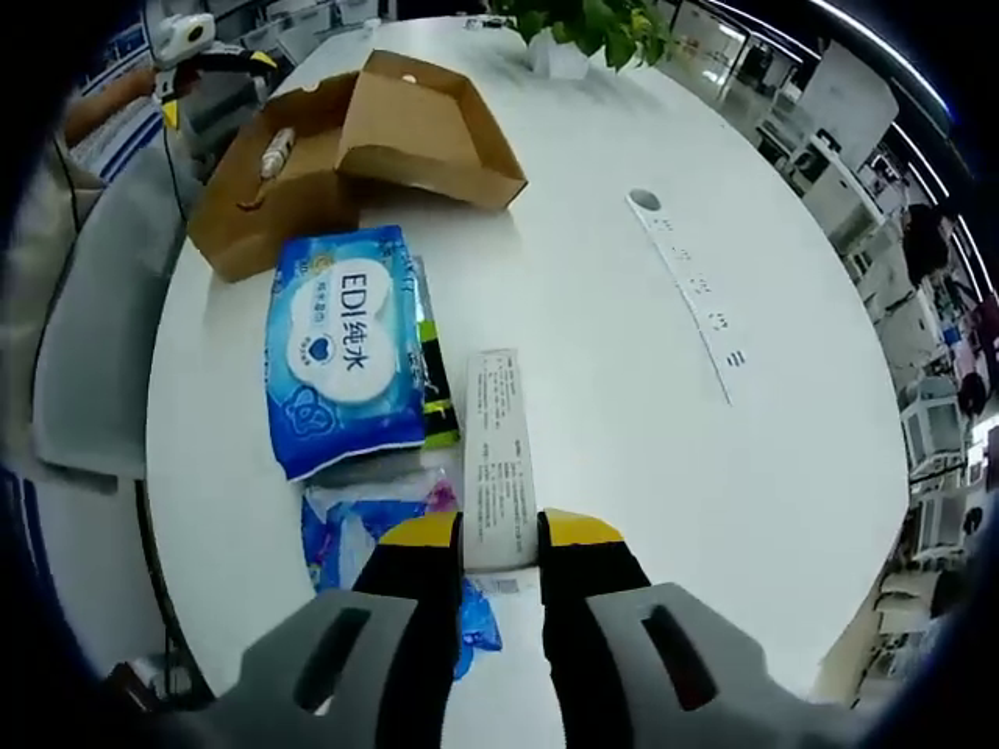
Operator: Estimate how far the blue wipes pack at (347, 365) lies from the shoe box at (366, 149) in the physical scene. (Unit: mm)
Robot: about 147 millimeters
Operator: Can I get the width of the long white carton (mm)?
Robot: about 27 millimeters
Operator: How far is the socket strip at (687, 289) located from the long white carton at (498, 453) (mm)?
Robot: about 264 millimeters
